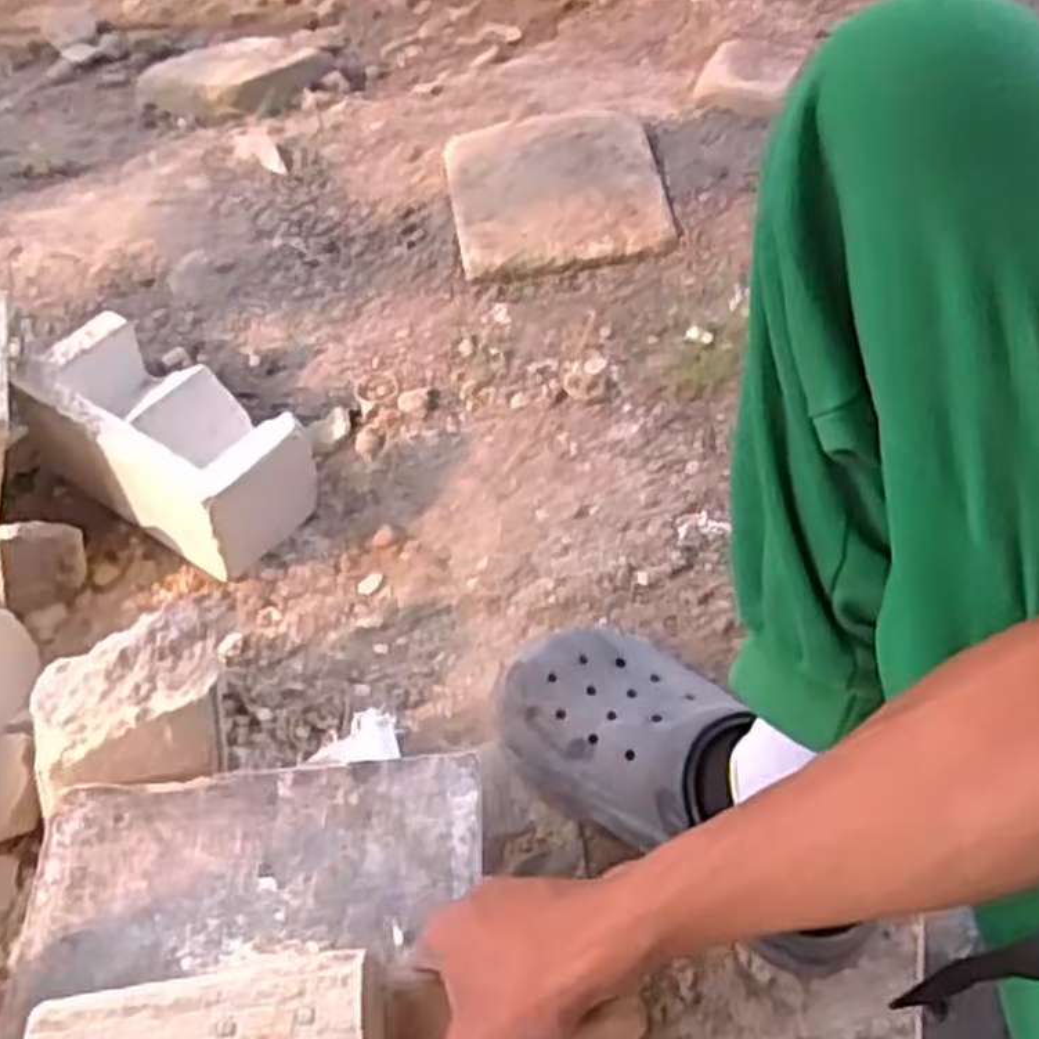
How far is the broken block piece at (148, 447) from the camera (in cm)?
81.4
